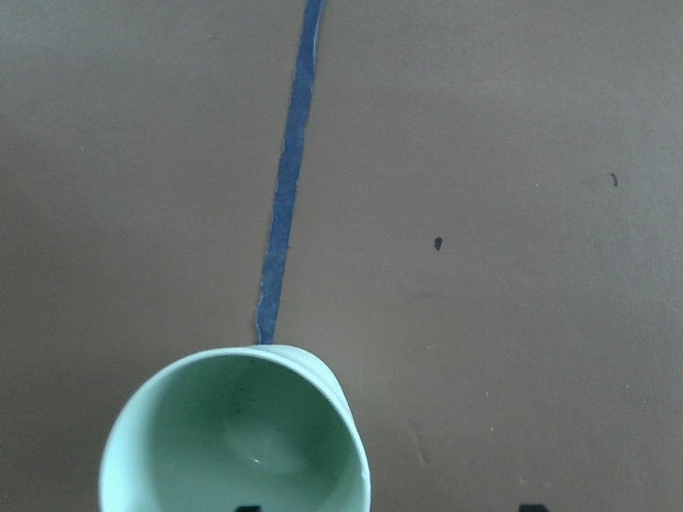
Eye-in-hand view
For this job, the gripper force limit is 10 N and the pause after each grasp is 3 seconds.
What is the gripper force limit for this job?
10 N
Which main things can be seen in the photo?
Pale green cup, blue strip, brown surface with small dark marks
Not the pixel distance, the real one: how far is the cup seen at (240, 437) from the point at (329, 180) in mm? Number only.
121
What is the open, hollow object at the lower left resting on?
A plain brown surface
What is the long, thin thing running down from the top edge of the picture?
A blue strip, like tape
